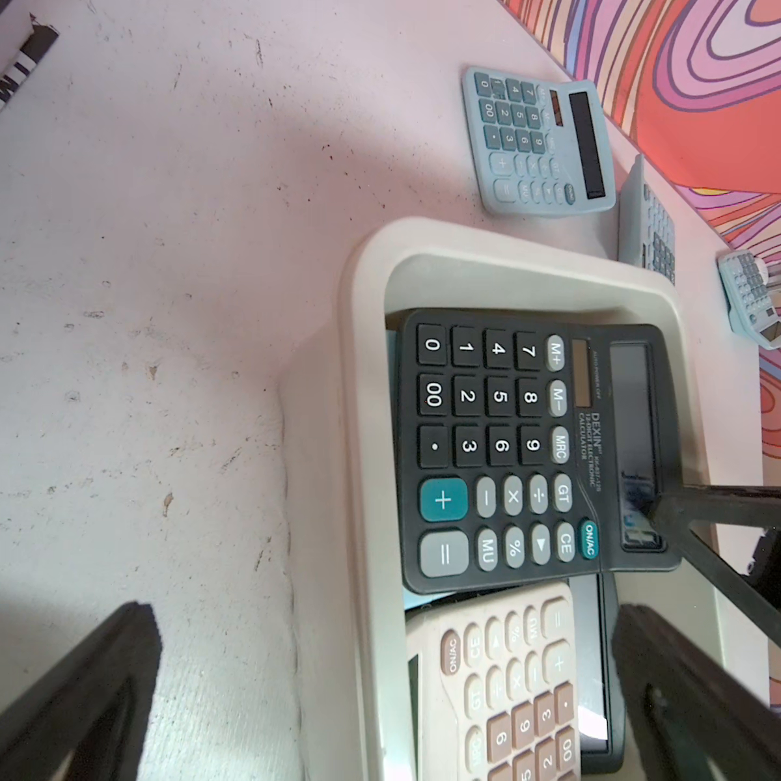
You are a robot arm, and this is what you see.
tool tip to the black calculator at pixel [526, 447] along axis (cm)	12
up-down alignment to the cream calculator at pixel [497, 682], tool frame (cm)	13 down
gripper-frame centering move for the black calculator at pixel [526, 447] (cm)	6 to the right, then 3 down
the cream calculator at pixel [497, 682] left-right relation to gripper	right
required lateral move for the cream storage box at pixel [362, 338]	left
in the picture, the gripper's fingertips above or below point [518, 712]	above
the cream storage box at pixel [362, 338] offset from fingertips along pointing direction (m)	0.08
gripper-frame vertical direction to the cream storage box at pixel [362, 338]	up
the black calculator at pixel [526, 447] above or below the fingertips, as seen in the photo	above
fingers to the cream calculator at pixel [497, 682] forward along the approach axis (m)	0.07
